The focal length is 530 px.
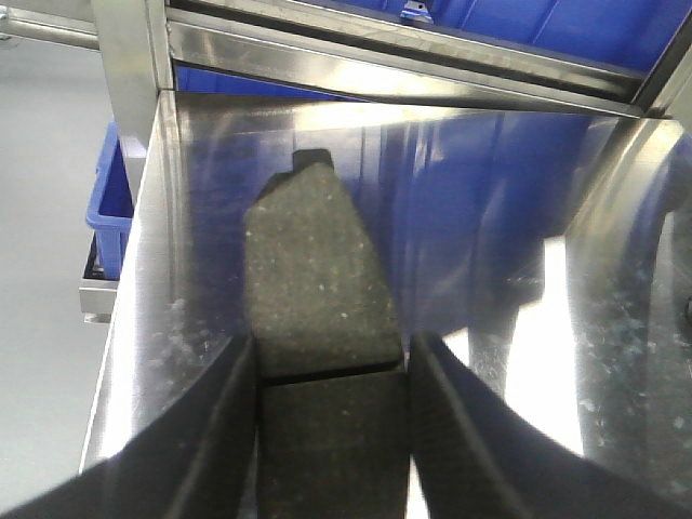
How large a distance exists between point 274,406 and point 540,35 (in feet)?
2.246

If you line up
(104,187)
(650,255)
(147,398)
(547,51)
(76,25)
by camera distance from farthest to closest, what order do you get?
(104,187) > (547,51) > (76,25) > (650,255) > (147,398)

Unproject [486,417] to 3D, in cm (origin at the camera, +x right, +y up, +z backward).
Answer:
(2.3, -2.8, -8.2)

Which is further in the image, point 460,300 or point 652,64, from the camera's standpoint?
point 652,64

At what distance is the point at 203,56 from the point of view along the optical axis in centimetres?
55.1

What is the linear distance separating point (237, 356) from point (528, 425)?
2.09 inches

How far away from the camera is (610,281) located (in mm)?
461

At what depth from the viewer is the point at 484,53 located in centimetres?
62.8

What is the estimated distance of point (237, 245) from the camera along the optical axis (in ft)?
1.414

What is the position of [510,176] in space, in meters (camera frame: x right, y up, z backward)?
(0.180, 0.061, -0.544)

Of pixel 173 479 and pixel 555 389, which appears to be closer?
pixel 173 479

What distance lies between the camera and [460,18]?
25.40 inches

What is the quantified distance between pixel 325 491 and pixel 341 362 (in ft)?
0.088

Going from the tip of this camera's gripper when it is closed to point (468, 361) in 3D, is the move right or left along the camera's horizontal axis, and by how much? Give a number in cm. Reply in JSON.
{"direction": "right", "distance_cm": 9.7}

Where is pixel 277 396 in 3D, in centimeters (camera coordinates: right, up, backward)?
(-1.2, -3.2, -10.8)

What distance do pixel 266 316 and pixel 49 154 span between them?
144.8 cm

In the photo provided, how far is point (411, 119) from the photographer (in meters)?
0.591

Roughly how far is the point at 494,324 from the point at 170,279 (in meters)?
0.249

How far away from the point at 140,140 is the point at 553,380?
18.84 inches

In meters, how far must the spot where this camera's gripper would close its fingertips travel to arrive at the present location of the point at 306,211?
0.049

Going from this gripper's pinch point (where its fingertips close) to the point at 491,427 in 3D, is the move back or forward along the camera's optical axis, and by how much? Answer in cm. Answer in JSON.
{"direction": "back", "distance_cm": 4.1}

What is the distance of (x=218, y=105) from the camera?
0.560m

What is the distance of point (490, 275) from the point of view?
44.7 centimetres

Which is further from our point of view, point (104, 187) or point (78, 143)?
point (78, 143)

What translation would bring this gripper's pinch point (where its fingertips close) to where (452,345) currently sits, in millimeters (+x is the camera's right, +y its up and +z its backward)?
(87, -51, -274)

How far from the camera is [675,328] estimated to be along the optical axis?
436 millimetres

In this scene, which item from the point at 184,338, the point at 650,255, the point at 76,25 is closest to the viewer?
the point at 184,338
